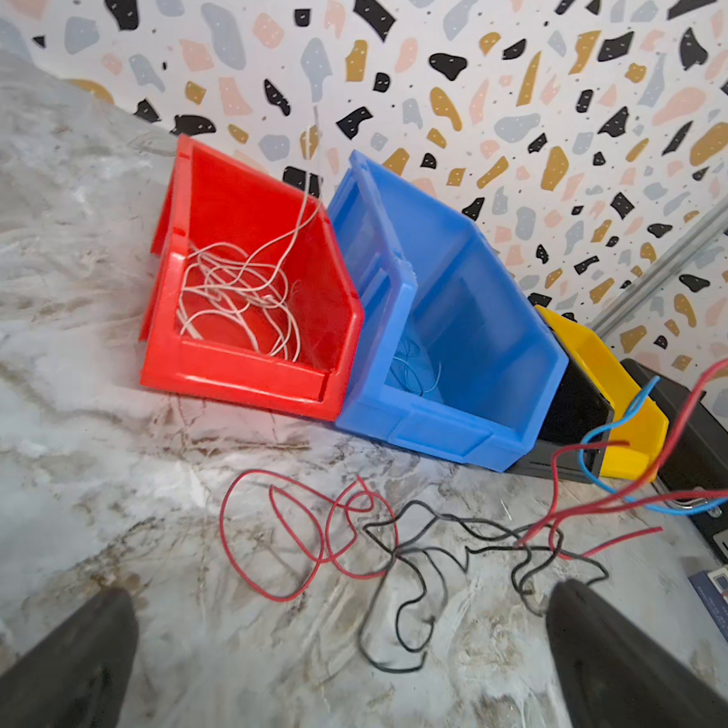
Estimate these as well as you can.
What's the along-axis gap between the gripper tips and the red bin at (x=226, y=202)?
0.292m.
Fingertips to the blue bin at (x=461, y=359): how far?
0.327m.
Identify whether the red bin at (x=226, y=202) is left or right of the gripper in the image.
Left.
